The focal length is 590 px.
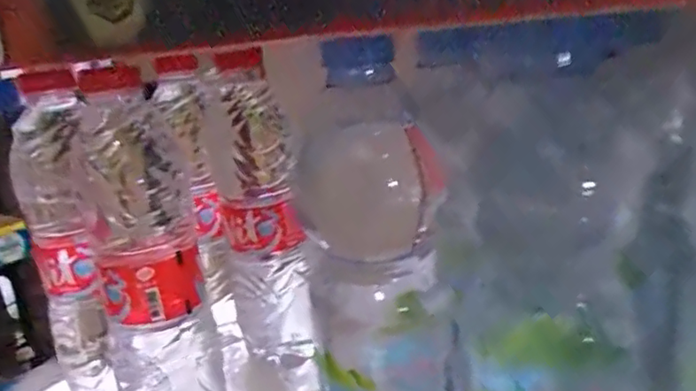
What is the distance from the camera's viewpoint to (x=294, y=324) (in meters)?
0.451

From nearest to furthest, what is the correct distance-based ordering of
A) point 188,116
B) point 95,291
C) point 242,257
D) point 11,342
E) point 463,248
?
point 463,248, point 95,291, point 242,257, point 188,116, point 11,342

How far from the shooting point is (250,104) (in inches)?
16.73

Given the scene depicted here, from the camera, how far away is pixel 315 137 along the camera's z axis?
0.254 meters

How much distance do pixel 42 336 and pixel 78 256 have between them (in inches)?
62.18

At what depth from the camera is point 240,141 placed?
45.3 centimetres

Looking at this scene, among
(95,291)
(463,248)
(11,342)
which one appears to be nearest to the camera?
(463,248)

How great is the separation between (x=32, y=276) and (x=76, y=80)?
141.5 centimetres

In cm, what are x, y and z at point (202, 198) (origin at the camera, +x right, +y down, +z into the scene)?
(-10.8, 0.2, 43.6)

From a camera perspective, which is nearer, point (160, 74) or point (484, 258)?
point (484, 258)

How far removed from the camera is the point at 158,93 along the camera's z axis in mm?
405

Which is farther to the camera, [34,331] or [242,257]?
[34,331]

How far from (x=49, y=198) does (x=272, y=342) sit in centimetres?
19.2

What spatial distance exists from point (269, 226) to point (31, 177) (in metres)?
0.151

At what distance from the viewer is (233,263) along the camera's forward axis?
1.351 feet

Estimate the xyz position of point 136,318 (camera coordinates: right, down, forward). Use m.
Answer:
(-0.117, 0.069, 0.328)

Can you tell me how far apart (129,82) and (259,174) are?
0.094m

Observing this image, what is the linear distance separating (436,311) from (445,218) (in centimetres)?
5.0

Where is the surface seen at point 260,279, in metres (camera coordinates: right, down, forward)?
(-0.062, 0.060, 0.422)

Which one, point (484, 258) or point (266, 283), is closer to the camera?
point (484, 258)

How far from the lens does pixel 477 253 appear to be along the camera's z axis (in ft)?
0.855

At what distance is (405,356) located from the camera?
0.283m

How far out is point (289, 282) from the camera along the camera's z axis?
0.429 metres
